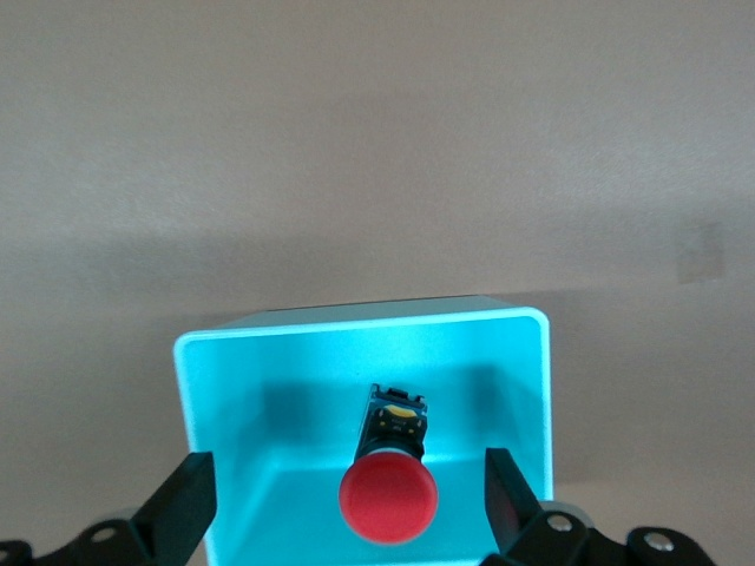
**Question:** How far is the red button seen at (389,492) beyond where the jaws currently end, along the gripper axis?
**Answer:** 9 millimetres

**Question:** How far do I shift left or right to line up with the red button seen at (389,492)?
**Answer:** Right 14 millimetres

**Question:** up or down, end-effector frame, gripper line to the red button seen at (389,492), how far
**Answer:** Down 17 millimetres

